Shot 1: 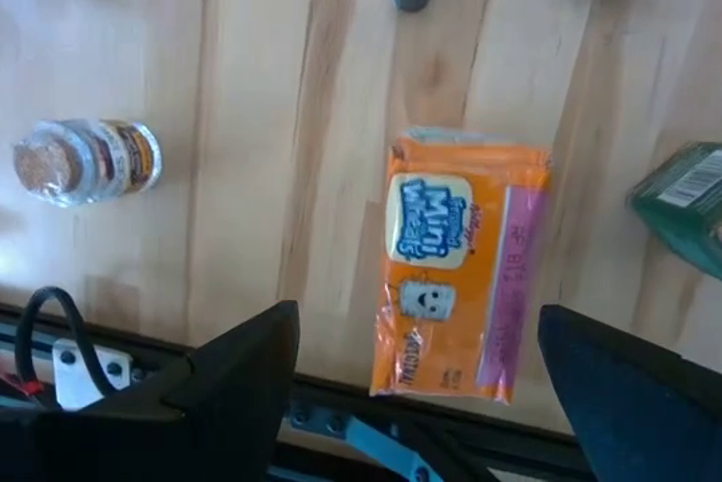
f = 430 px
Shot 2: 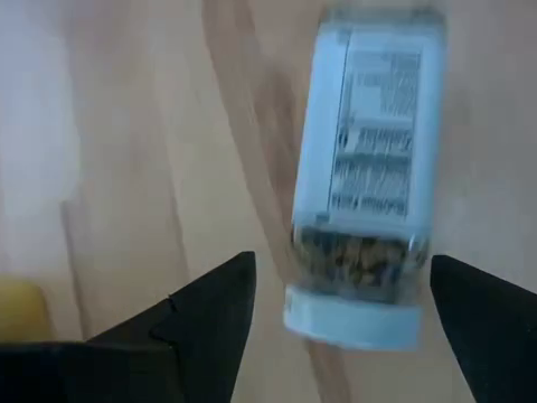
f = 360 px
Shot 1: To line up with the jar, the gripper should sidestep left.
